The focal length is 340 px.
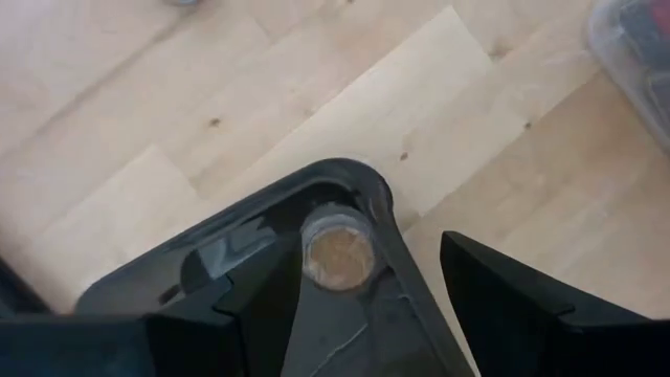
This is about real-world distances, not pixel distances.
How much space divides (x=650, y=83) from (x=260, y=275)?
0.948ft

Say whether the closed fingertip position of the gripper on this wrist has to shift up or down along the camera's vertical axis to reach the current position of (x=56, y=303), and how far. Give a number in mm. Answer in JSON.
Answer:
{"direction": "down", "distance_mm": 48}

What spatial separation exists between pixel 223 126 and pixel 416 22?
0.135 metres

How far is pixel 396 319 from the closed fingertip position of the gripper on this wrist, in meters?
0.127

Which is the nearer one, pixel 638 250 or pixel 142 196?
pixel 142 196

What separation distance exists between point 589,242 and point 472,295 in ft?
0.664

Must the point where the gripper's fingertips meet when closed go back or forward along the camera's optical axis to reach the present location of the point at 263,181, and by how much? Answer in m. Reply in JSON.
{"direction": "forward", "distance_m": 0.098}

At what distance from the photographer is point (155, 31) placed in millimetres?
196

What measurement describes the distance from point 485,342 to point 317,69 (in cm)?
17.4

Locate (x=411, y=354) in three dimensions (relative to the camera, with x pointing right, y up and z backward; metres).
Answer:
(0.048, -0.106, -0.220)

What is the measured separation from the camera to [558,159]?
0.736 feet

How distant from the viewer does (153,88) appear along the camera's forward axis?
198 mm

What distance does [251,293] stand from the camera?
0.067m

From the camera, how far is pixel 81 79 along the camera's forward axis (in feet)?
0.637

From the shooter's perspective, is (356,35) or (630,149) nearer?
(356,35)

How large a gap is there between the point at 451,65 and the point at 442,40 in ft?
0.055

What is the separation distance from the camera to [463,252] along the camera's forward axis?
0.287 ft

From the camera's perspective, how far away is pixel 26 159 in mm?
195

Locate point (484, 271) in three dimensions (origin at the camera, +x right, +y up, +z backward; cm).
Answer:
(3.4, -1.8, -7.8)

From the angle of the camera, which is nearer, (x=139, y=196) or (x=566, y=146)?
(x=139, y=196)

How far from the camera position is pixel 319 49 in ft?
0.674

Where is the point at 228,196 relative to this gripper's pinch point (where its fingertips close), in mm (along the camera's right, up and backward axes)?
(-76, 16, -97)

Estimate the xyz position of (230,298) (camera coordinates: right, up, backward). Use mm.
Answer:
(-20, -20, -64)

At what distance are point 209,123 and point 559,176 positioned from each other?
22.8 cm

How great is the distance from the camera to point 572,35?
220mm
